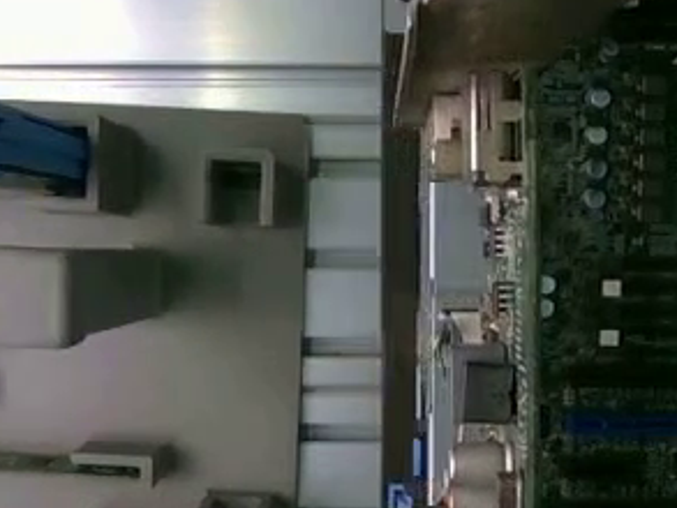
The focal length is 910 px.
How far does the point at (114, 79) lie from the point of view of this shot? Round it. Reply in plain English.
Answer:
That's 0.42 m.
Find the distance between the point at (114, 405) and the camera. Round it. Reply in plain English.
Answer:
Somewhere near 0.42 m.
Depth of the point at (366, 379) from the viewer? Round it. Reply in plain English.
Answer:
It's 0.41 m away.
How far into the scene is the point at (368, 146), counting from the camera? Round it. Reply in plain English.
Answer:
Close to 0.41 m.
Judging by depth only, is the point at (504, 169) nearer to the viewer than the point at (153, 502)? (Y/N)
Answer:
Y
